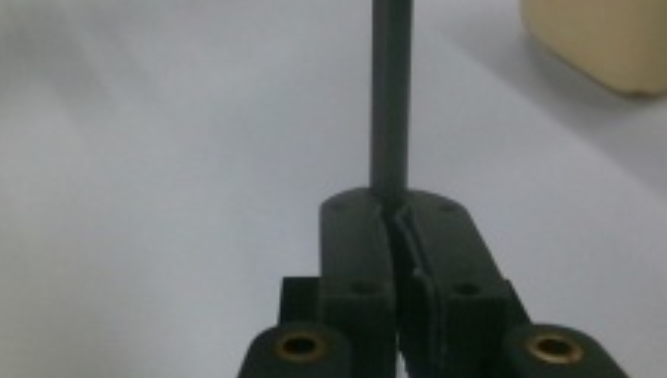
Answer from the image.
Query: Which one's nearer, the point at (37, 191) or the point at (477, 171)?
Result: the point at (477, 171)
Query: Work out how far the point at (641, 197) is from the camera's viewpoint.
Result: approximately 9.5 in
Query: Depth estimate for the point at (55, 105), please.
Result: approximately 13.9 in
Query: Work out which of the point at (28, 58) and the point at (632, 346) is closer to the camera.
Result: the point at (632, 346)
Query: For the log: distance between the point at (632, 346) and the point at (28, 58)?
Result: approximately 14.1 in
